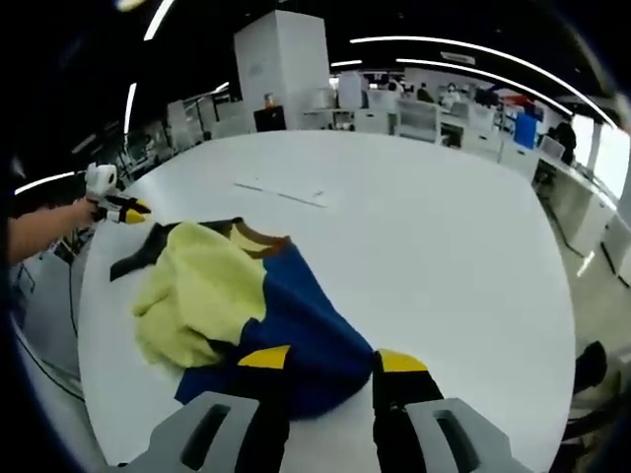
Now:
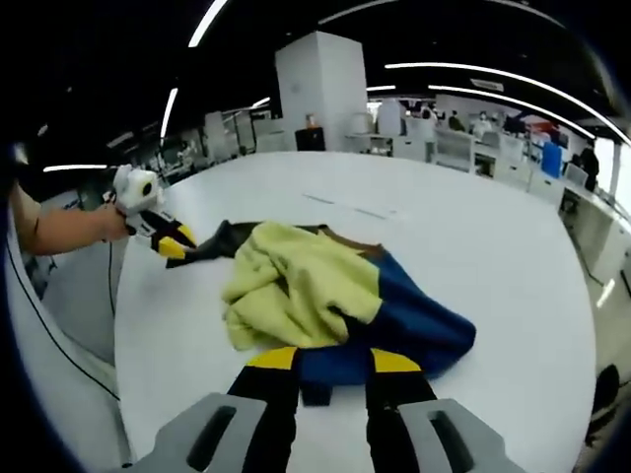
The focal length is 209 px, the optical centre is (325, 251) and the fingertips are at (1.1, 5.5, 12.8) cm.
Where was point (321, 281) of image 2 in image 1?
[185, 297]
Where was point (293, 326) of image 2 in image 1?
[179, 344]
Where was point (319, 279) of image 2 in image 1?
[183, 295]
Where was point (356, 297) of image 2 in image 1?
[218, 316]
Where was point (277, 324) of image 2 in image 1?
[165, 341]
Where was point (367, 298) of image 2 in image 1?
[230, 316]
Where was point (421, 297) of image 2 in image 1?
[309, 306]
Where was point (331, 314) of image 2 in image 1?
[194, 336]
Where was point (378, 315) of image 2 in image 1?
[244, 336]
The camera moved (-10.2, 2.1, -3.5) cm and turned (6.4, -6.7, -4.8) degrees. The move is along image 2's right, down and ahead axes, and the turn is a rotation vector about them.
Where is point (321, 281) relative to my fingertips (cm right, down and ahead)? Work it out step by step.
Same point in image 1: (185, 297)
Lens distortion: too large to triangulate
Estimated depth ≈ 18.7 cm
Right of the camera = (x - centre x) * depth / focal length = (321 - 325) * 18.7 / 209 = -0.4 cm
Down from the camera = (y - centre y) * depth / focal length = (281 - 251) * 18.7 / 209 = 2.7 cm
Offset = (right, down, depth) - fingertips = (-0.4, 2.7, 18.7) - (1.1, 5.5, 12.8) = (-1.5, -2.8, 5.9) cm
If I closed now, would that point be between the fingertips? no
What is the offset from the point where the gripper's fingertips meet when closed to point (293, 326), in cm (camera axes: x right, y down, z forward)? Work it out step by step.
Same point in image 1: (179, 344)
Lens distortion: too large to triangulate
Estimated depth ≈ 19.1 cm
Right of the camera ≈ -3.1 cm
Down from the camera ≈ 7.2 cm
Offset = (right, down, depth) - fingertips = (-3.1, 7.2, 19.1) - (1.1, 5.5, 12.8) = (-4.2, 1.7, 6.3) cm
If I closed now, would that point be between the fingertips? no
